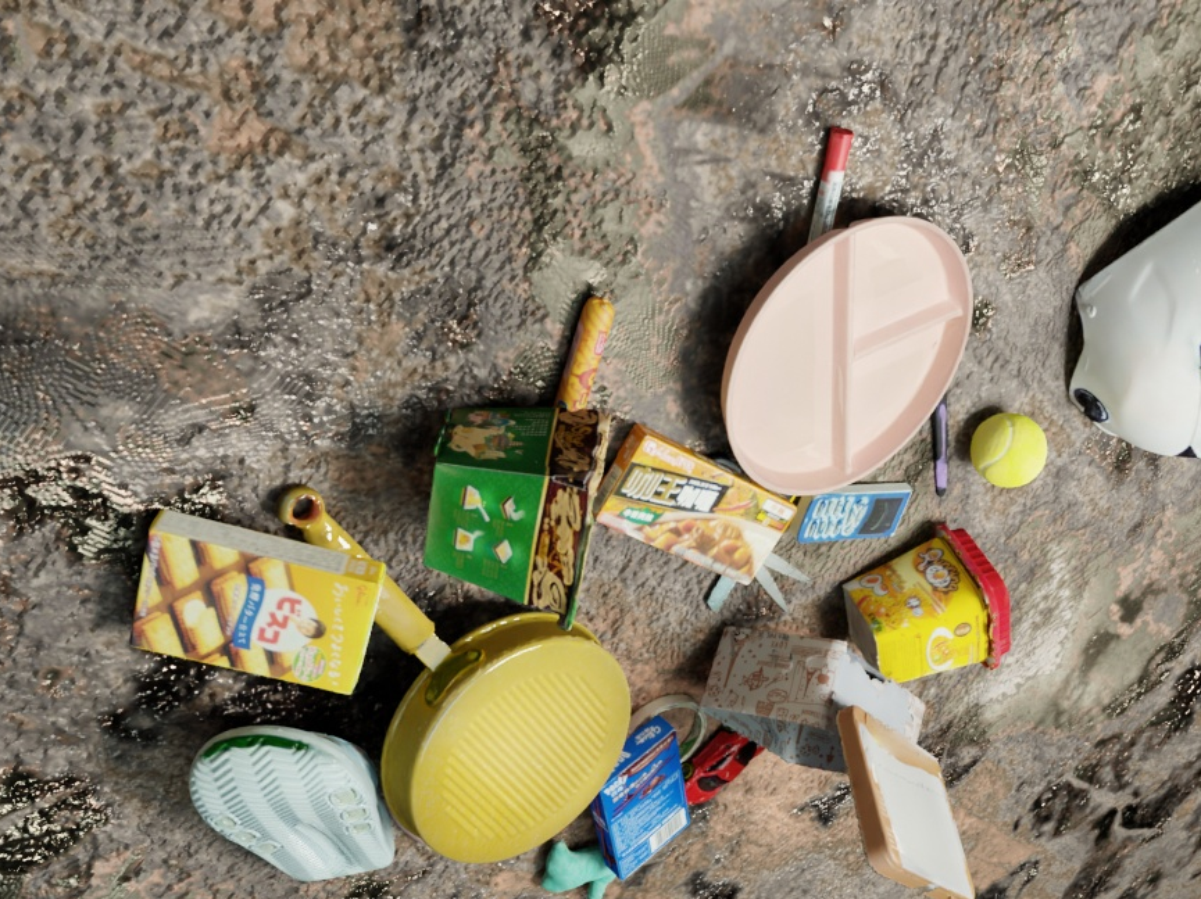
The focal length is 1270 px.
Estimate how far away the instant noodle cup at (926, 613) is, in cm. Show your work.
Endpoints: (844, 602), (1010, 602)
Real size ~ 15.0 cm
Size in pixels = 1010 - 844 = 166 px
Distance = focal length * real size / size in pixels = 1270 * 15.0 / 166 = 114.8 cm
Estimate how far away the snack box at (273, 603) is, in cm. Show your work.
Endpoints: (140, 575), (371, 630)
Real size ~ 14.8 cm
Size in pixels = sqrt((371 - 140)**2 + (630 - 575)**2) = 237 px
Distance = focal length * real size / size in pixels = 1270 * 14.8 / 237 = 79.3 cm
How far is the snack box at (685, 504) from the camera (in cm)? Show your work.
Endpoints: (610, 469), (773, 550)
Real size ~ 13.8 cm
Size in pixels = sqrt((773 - 610)**2 + (550 - 469)**2) = 182 px
Distance = focal length * real size / size in pixels = 1270 * 13.8 / 182 = 96.3 cm
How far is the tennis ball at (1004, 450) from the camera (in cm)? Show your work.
Endpoints: (969, 450), (1048, 450)
Real size ~ 6.9 cm
Size in pixels = 1048 - 969 = 79 px
Distance = focal length * real size / size in pixels = 1270 * 6.9 / 79 = 110.9 cm
